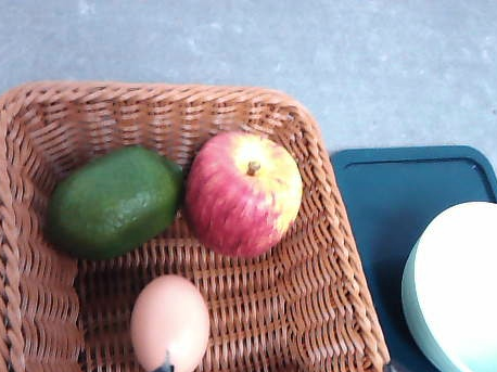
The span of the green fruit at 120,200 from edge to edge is 5.3 centimeters.
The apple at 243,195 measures 6.7 centimeters across.
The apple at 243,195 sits 27.7 centimeters from the camera.
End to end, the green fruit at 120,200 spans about 8.4 centimeters.
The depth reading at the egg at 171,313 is 27.1 centimeters.
